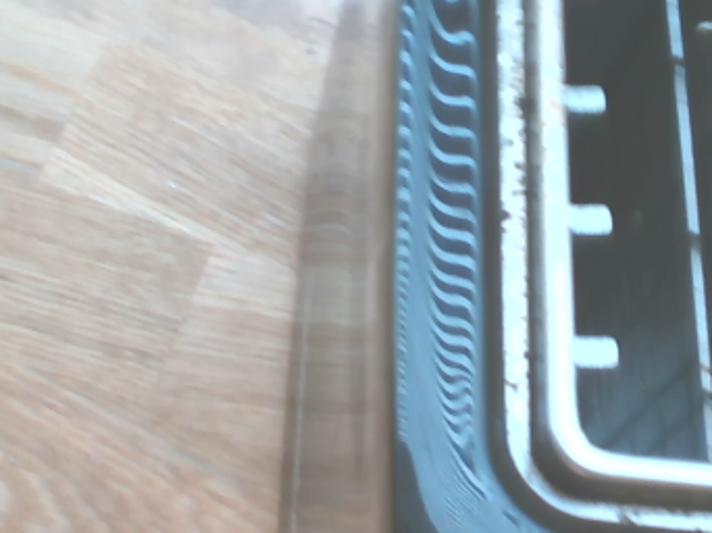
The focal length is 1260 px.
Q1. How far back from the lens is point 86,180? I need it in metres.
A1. 0.324

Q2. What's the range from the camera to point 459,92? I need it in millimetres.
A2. 183

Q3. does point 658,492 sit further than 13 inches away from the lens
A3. No

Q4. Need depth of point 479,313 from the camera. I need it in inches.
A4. 6.6

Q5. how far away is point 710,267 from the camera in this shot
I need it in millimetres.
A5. 195

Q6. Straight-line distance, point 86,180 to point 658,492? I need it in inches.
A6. 8.0

